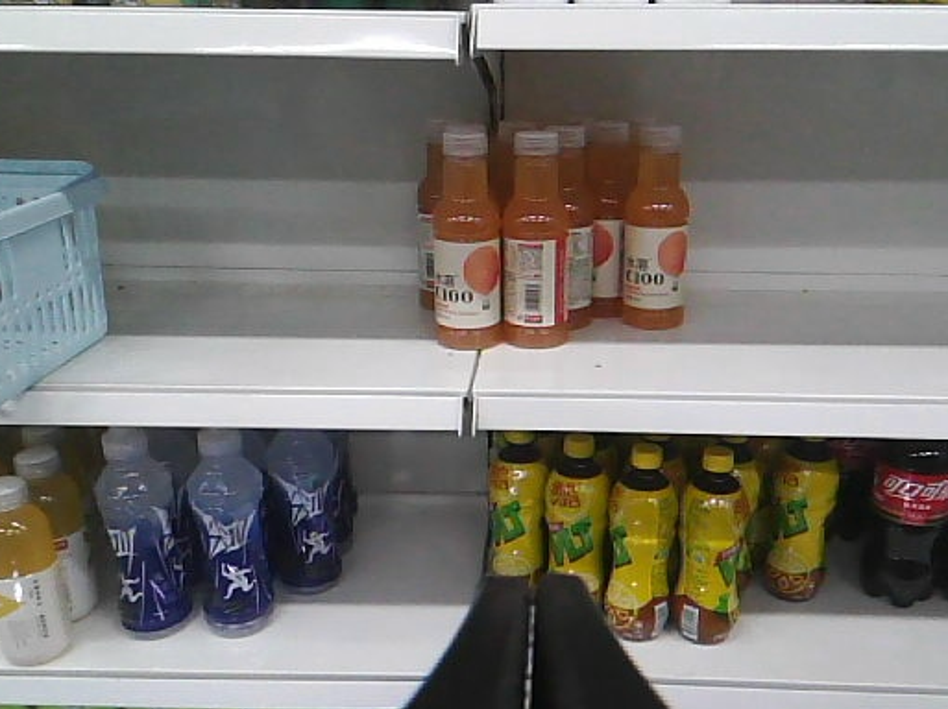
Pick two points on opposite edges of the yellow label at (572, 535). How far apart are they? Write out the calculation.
Real size ≈ 5.7 cm
Endpoints: (549, 534), (604, 537)
Apparent size = √((604 - 549)² + (537 - 534)²) = 55 px
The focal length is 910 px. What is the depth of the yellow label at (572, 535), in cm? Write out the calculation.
Depth = focal length · real size / apparent size = 910 · 5.7 / 55 = 94.3 cm
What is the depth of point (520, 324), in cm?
88.4
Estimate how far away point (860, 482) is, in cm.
104.7
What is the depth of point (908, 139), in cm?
102.6
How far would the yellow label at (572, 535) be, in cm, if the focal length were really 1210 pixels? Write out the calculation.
Depth = focal length · real size / apparent size = 1210 · 5.7 / 55 = 125.4 cm
